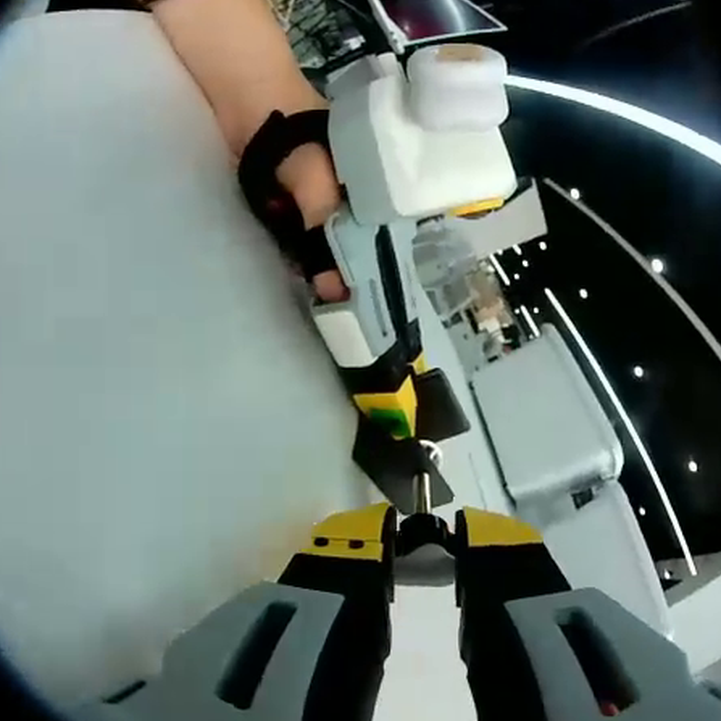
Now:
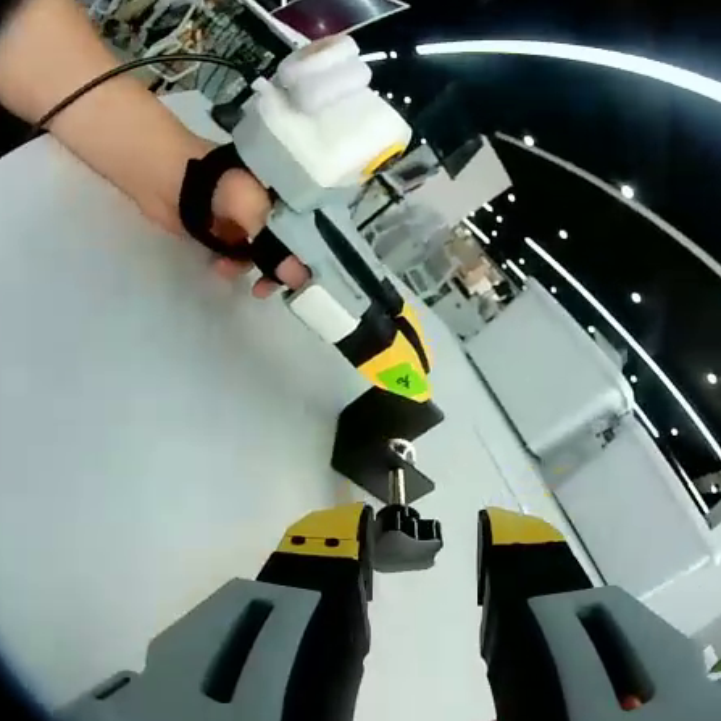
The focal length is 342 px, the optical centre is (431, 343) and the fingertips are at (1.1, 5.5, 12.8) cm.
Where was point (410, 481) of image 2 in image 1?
[434, 488]
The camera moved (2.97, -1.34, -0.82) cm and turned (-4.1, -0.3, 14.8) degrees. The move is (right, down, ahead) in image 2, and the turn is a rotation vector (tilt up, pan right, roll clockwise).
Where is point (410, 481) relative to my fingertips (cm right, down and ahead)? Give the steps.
Same point in image 1: (434, 488)
Lens distortion: too large to triangulate
Depth by eye ≈ 17.4 cm
Right of the camera ≈ -1.2 cm
Down from the camera ≈ 7.4 cm
From the fingertips = (right, down, depth) - fingertips = (-1.2, 7.4, 17.4) - (1.1, 5.5, 12.8) = (-2.3, 1.9, 4.6) cm
Is that point where the fingertips would close? no
